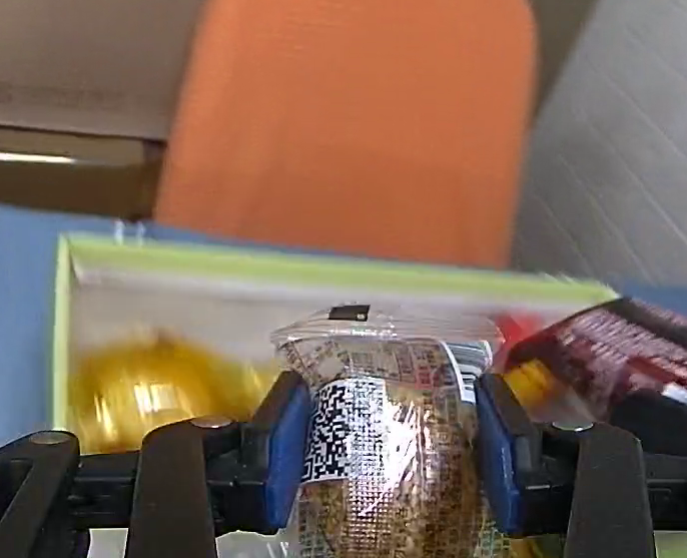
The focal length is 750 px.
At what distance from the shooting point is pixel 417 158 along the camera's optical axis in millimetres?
735

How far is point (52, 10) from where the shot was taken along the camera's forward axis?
2.186 ft

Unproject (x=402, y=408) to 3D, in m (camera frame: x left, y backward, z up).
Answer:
(-0.010, -0.134, -0.023)

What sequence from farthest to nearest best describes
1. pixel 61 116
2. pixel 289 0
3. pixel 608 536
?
pixel 61 116 → pixel 289 0 → pixel 608 536

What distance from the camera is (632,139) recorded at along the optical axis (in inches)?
38.34

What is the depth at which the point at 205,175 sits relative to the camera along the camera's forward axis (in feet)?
2.192

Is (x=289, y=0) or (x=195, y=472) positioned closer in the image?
(x=195, y=472)

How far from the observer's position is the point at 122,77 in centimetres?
73.9

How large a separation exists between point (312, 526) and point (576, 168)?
1048mm

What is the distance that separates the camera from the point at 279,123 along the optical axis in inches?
26.63

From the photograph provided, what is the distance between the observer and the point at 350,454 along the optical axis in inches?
5.16

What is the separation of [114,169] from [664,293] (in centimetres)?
55.1

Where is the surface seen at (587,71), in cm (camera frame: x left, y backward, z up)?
(-37.2, -107.3, 31.6)

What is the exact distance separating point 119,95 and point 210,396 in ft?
1.920

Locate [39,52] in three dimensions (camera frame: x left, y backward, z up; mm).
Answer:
(311, -688, 222)

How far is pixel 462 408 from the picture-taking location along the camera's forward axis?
0.440ft

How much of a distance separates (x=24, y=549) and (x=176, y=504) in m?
0.019

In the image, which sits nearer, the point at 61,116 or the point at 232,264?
the point at 232,264

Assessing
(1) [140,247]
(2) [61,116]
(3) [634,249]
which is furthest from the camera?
(3) [634,249]

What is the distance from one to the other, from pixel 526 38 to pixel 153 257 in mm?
564

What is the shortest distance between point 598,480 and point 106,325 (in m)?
0.254

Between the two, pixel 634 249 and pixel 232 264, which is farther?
pixel 634 249

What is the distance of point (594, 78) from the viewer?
105.9 cm
